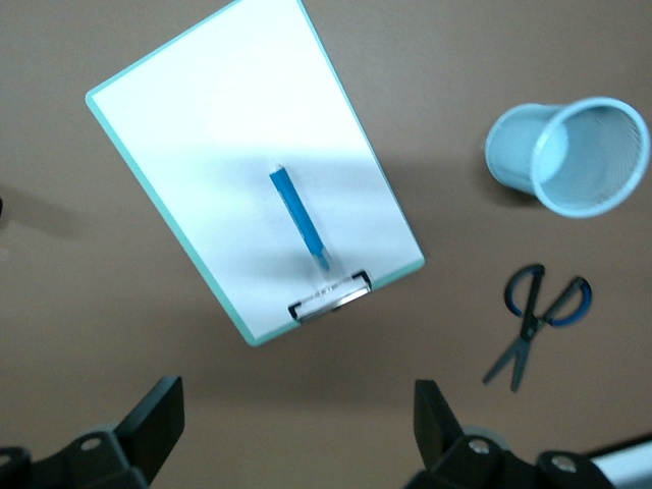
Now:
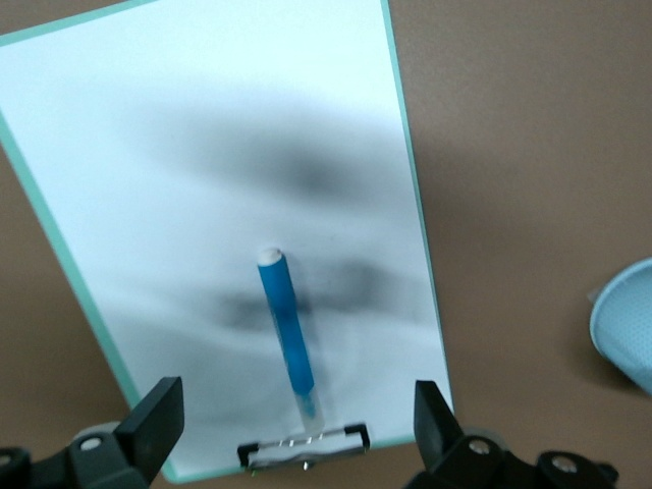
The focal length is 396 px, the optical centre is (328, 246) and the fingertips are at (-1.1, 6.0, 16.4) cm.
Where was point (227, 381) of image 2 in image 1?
[270, 260]
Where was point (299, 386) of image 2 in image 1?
[313, 249]
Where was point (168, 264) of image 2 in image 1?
[218, 189]
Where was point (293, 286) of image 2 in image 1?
[293, 185]
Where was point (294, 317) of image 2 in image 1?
[299, 203]
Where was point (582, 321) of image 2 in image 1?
[482, 164]
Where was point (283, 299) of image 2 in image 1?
[289, 192]
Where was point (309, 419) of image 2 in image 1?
[325, 271]
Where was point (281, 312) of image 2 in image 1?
[290, 201]
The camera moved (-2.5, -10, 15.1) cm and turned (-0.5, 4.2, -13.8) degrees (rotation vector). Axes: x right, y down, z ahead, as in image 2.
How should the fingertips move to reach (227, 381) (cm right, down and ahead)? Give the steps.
In image 1: (270, 260)
Lens distortion: small
Without the rotation = (270, 260) rotated by (0.5, -4.2, 13.8) degrees = (239, 239)
Disparity in y = 239 - 381 = -142 px
Pixels from centre = 239 - 246 = -7 px
Depth = (focal length * move down - pixels from centre * move ahead) / disparity = (396 * (-10) - (-7) * 15.1) / (-142) = (-3960 - (-105.7)) / (-142) = -3854.3 / (-142) = 27.1 cm
Right of the camera = (x - centre x) * depth / focal length = (227 - 328) * 27.1 / 396 = -6.9 cm
Down from the camera = (y - centre y) * depth / focal length = (381 - 246) * 27.1 / 396 = 9.2 cm
From the fingertips = (right, down, depth) - fingertips = (-6.9, 9.2, 27.1) - (-1.1, 6.0, 16.4) = (-5.8, 3.2, 10.7) cm
Between the fingers? no
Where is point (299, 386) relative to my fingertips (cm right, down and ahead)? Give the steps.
In image 1: (313, 249)
Lens distortion: small
Without the rotation = (313, 249) rotated by (0.5, -4.2, 13.8) degrees = (284, 238)
Disparity in y = 238 - 386 = -148 px
Pixels from centre = 238 - 246 = -8 px
Depth = (focal length * move down - pixels from centre * move ahead) / disparity = (396 * (-10) - (-8) * 15.1) / (-148) = (-3960 - (-120.8)) / (-148) = -3839.2 / (-148) = 25.9 cm
Right of the camera = (x - centre x) * depth / focal length = (299 - 328) * 25.9 / 396 = -1.9 cm
Down from the camera = (y - centre y) * depth / focal length = (386 - 246) * 25.9 / 396 = 9.2 cm
From the fingertips = (right, down, depth) - fingertips = (-1.9, 9.2, 25.9) - (-1.1, 6.0, 16.4) = (-0.8, 3.2, 9.5) cm
Between the fingers? no
